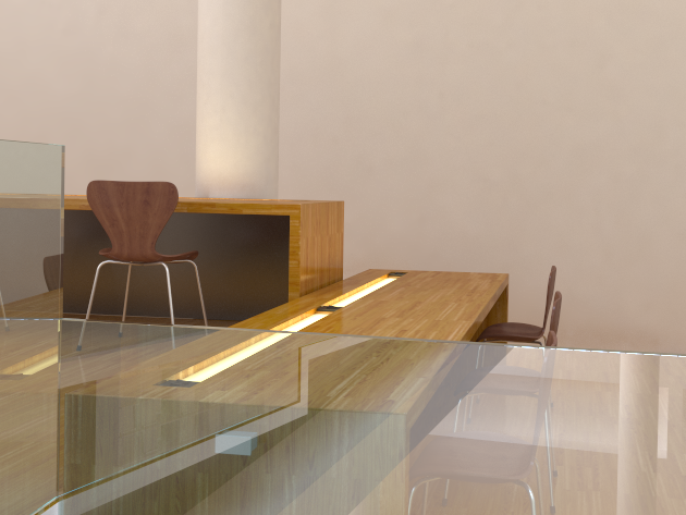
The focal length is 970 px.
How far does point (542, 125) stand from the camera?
6.22m

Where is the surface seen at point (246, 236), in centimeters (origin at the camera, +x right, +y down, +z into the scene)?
(-47, -11, 485)

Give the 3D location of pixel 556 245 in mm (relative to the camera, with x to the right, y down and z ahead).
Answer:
(1404, -77, 6258)

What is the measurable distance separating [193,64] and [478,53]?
6.53 feet

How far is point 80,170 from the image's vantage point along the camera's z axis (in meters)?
7.01

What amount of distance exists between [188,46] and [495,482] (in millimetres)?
5409

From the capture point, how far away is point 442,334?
304cm

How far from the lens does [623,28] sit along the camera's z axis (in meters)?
6.05

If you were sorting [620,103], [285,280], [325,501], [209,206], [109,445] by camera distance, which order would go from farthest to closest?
1. [620,103]
2. [285,280]
3. [209,206]
4. [109,445]
5. [325,501]

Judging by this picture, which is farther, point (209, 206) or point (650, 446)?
point (209, 206)

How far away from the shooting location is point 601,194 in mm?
6164

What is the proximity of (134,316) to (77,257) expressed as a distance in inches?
16.6

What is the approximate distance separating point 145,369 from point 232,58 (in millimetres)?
3035

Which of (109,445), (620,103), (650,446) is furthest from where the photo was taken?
(620,103)

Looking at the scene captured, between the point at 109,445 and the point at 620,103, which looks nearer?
the point at 109,445

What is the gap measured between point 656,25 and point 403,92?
1.70 m

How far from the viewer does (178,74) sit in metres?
6.79

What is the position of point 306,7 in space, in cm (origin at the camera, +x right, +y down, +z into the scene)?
(-25, -171, 653)

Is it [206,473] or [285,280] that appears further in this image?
[285,280]

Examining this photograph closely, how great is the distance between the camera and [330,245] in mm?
4515

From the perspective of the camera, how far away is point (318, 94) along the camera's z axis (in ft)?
21.5

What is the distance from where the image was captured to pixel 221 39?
16.0 feet

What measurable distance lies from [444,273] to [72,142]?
10.7ft
